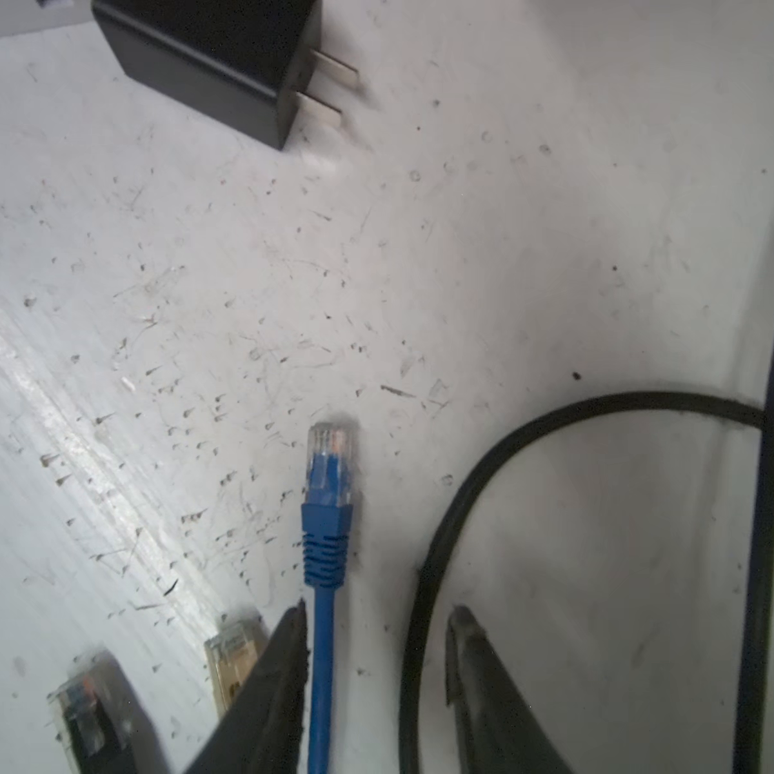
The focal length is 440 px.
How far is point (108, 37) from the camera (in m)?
0.11
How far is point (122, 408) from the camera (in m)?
0.13
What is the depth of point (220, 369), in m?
0.13
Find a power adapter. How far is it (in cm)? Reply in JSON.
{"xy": [233, 57], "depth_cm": 11.1}
